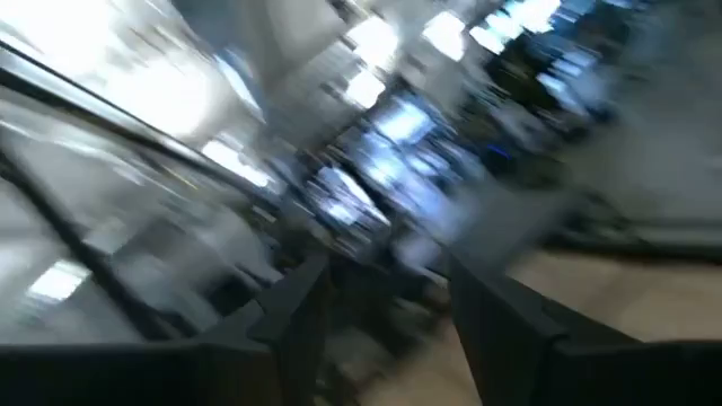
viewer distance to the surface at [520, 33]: 2.77 m
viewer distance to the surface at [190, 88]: 2.29 m
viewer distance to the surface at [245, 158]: 2.52 m
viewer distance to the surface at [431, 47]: 2.74 m
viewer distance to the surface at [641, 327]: 0.40 m
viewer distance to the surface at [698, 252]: 0.42 m
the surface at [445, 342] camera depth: 0.65 m
